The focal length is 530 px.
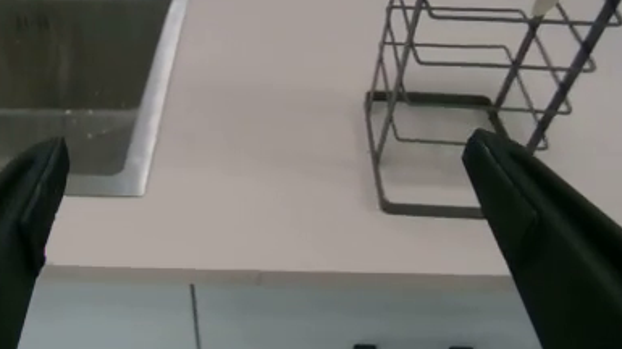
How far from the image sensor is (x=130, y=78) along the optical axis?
27.42 inches

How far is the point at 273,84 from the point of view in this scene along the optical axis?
0.508 metres

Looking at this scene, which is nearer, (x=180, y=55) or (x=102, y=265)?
(x=102, y=265)

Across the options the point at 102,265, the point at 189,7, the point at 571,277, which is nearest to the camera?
the point at 571,277

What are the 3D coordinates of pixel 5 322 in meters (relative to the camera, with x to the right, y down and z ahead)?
(-0.053, 0.026, 0.084)

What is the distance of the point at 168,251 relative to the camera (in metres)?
0.341

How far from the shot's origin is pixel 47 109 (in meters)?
0.710

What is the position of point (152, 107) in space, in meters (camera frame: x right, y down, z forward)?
(-0.145, -0.061, 0.462)

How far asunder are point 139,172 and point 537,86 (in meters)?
0.387

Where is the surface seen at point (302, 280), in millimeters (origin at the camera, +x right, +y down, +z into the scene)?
(-7, 69, 343)

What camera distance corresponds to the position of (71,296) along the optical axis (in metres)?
0.349

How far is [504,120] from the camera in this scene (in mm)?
497

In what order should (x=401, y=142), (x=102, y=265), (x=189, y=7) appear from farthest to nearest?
(x=189, y=7)
(x=401, y=142)
(x=102, y=265)

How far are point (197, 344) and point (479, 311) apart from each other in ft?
0.712

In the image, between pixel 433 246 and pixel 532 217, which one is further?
pixel 433 246

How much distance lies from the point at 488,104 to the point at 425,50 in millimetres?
111

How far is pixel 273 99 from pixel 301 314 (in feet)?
0.659

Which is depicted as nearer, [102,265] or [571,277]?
[571,277]

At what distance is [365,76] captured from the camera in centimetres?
53.8

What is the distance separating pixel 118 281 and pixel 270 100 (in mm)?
227

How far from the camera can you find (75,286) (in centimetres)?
34.0

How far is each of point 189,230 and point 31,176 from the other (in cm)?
26.0

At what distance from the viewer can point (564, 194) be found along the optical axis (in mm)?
108
